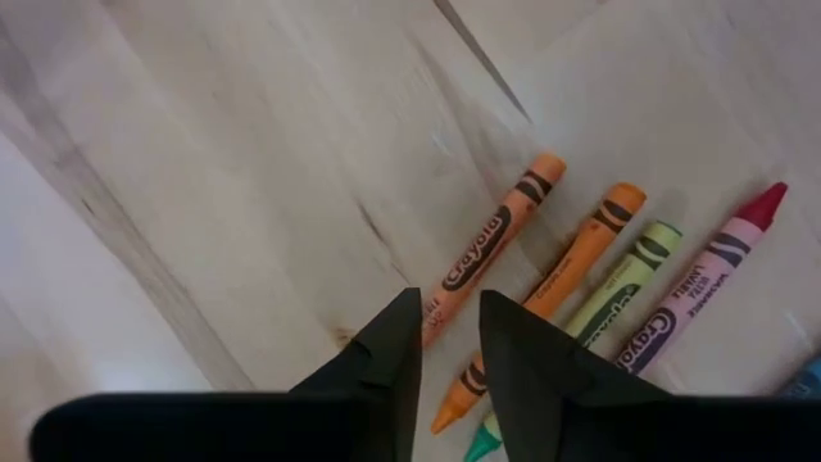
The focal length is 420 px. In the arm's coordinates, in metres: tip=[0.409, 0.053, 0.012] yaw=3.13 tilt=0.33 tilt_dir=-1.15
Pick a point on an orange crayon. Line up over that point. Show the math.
Orange crayon: at (526, 196)
Where the gripper would land: (454, 298)
Gap right in the image ≈ 0.020 m
Gap up in the image ≈ 0.029 m
Image right, in the arm's axes = (cos(yaw), sin(yaw)) = (cos(3.13), sin(3.13)) = (-1.000, 0.012)
Image up, in the arm's axes = (-sin(yaw), cos(yaw)) = (-0.012, -1.000)
Move = gap right × image right + gap up × image up = 0.020 × (-1.000, 0.012) + 0.029 × (-0.012, -1.000) = (-0.020, -0.029) m
Goal = tip + move = (0.409, 0.053) + (-0.020, -0.029) = (0.389, 0.024) m
Length of the move = √((-0.020)² + (-0.029)²) = 0.035 m
Lined up before moving (within 0.02 m)? 0.035 ≥ 0.02, so no
